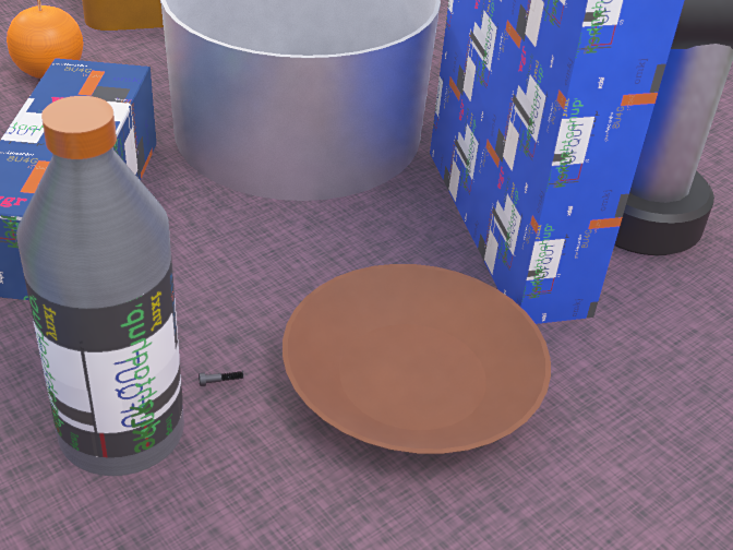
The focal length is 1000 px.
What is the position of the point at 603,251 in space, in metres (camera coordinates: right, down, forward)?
(0.141, -0.014, 0.604)

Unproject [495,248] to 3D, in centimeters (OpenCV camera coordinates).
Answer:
(8.3, -1.7, 65.1)

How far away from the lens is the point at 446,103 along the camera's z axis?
72.0cm

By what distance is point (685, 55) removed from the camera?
61.5cm

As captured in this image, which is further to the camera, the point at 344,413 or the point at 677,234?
the point at 677,234

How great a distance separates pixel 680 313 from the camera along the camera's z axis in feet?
2.130

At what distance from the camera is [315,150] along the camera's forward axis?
0.690m

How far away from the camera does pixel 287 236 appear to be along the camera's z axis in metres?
0.685

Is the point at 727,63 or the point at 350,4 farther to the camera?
the point at 350,4

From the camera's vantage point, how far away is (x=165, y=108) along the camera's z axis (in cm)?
80.2

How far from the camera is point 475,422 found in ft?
1.820

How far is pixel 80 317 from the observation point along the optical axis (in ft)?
1.466

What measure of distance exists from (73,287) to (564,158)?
27.2 centimetres

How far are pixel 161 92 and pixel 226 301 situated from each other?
0.877ft

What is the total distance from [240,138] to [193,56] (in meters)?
0.063

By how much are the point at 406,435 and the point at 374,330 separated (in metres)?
0.089

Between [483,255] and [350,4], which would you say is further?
[350,4]
